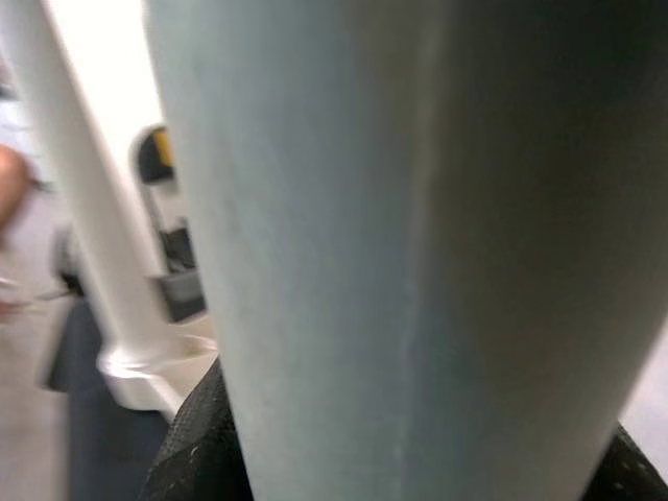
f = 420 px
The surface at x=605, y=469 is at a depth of 6.3 cm.
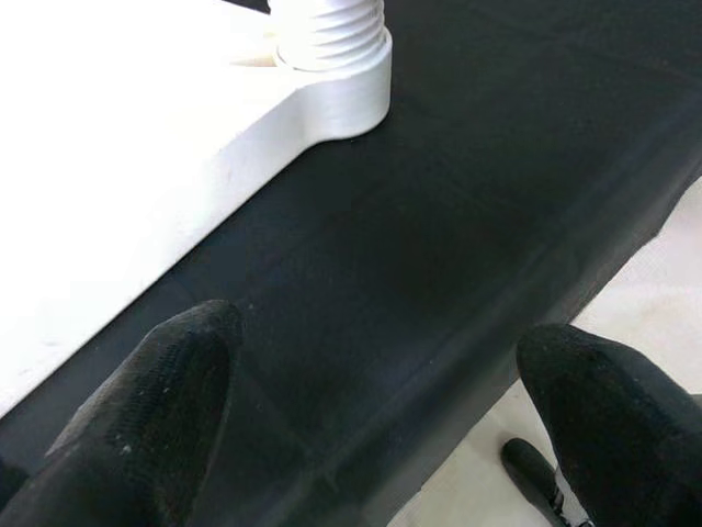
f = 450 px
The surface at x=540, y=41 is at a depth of 26.8 cm.
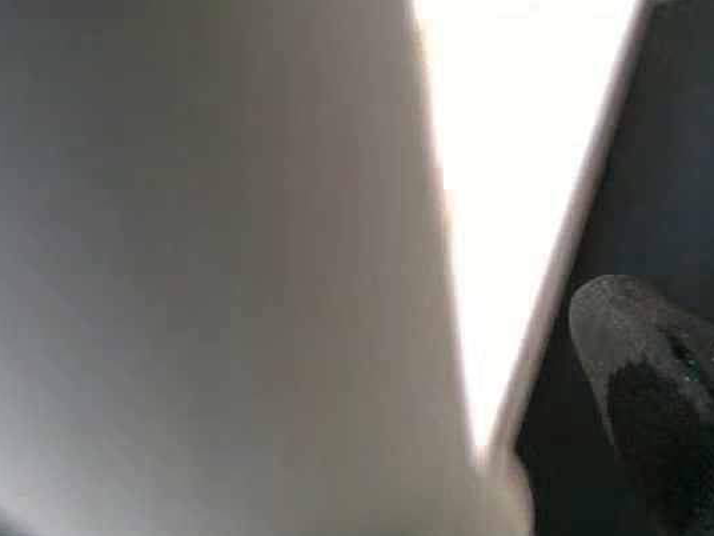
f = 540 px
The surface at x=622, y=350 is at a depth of 8.1 cm.
